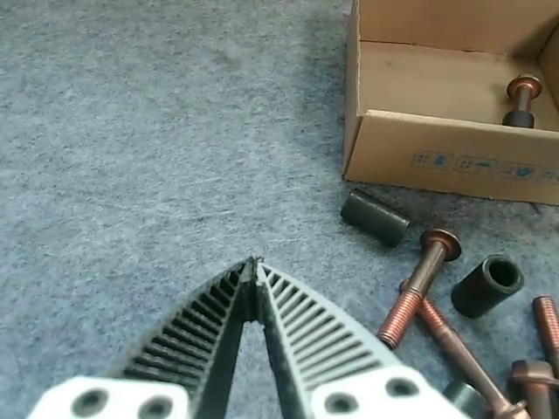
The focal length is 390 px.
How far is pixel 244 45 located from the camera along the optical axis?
30.8 centimetres

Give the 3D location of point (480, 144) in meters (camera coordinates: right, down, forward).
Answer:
(0.097, -0.032, 0.191)

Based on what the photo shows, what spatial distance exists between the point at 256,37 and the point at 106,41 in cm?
11.8

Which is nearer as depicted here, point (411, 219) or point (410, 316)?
point (410, 316)

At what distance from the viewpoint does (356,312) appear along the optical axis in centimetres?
18.6

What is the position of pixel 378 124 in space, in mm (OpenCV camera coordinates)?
(49, -42, 193)

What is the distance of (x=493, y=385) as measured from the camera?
0.158 m

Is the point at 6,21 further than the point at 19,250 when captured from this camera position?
Yes

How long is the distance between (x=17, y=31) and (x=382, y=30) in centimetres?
29.3

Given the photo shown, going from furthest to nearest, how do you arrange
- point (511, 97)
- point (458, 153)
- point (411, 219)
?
point (511, 97) → point (411, 219) → point (458, 153)

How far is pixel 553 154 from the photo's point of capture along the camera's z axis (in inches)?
7.52

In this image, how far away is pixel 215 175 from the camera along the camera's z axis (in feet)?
0.768

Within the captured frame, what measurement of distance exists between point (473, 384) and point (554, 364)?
0.132ft

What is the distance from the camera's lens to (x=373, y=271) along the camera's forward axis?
0.199 metres

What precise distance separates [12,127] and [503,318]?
0.306 metres

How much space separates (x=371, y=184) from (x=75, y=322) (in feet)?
0.558

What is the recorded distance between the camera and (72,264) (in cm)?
20.0

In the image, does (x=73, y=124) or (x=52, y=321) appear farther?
(x=73, y=124)

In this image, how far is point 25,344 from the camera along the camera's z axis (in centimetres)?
17.8

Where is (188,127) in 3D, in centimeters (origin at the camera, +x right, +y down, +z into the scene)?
(-5.9, -5.3, 25.6)

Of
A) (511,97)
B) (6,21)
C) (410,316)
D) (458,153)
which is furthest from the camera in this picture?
(6,21)

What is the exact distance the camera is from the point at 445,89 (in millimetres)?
277

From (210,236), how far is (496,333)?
5.74 inches
